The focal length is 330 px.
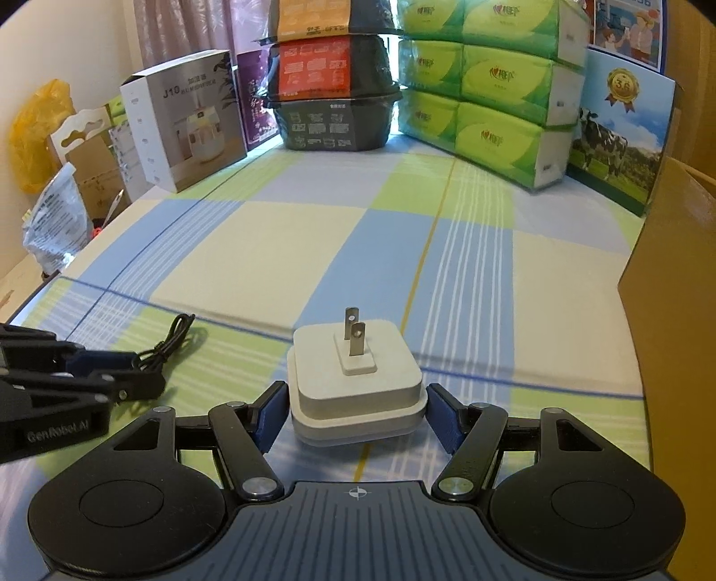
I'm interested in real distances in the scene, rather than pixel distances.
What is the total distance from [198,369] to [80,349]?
0.082 metres

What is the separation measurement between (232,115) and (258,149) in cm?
9.1

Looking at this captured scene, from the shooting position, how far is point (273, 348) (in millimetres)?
214

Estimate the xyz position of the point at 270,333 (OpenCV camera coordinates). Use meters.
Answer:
(-0.058, 0.016, 0.224)

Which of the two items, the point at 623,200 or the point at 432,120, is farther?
the point at 432,120

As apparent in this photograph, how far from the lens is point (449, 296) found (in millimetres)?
238

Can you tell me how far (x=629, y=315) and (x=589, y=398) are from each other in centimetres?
9.5

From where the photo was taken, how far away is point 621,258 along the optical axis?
25.9 cm

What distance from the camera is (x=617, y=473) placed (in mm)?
49

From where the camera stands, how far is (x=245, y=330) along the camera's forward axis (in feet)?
0.744

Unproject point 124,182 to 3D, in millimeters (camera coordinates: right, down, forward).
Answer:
(-743, -407, 833)

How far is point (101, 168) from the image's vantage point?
0.789 meters

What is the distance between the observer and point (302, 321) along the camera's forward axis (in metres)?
0.230

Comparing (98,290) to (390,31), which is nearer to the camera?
(98,290)

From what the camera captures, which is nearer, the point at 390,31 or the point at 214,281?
the point at 214,281

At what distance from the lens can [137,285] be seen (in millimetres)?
272

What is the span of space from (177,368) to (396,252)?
0.194 meters

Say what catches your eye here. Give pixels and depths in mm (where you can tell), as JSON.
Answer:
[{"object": "open cardboard box", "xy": [671, 313]}, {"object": "white wall charger", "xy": [358, 380], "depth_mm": 124}, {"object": "humidifier box", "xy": [188, 116], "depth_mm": 356}]
